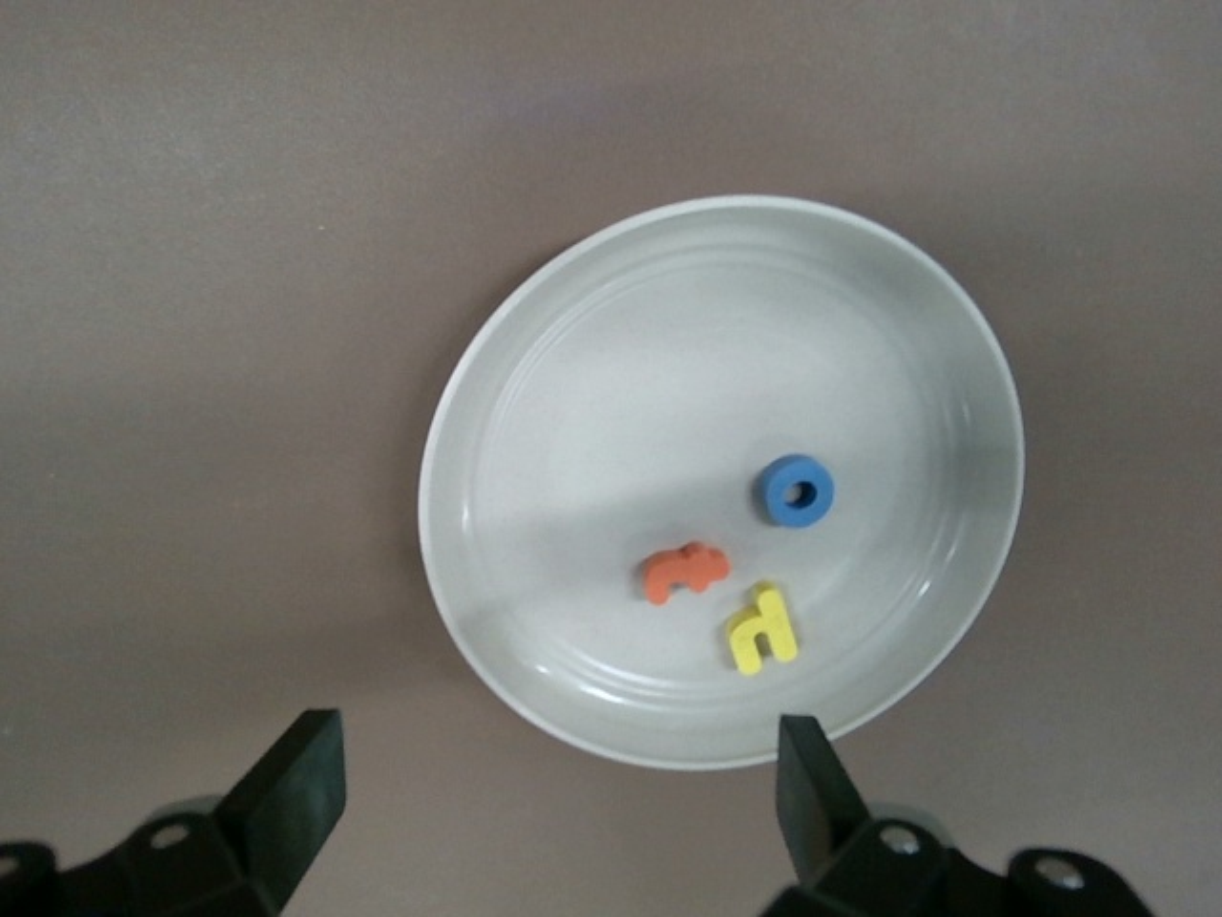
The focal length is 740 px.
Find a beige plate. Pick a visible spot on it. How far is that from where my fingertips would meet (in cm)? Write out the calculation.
Where the fingertips would meet: at (567, 730), depth ≈ 16.4 cm
Beige plate: at (573, 383), depth ≈ 23.9 cm
Ahead = object depth − fingertip depth = 23.9 − 16.4 = 7.5 cm
Right of the fingertips ≈ -0.3 cm
Down from the fingertips ≈ -8.5 cm
Total distance = √(ahead² + right² + down²) = √(7.5² + (-0.3)² + (-8.5)²) = 11.3 cm
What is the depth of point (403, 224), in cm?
22.5
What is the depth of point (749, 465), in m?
0.26
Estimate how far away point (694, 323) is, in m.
0.24
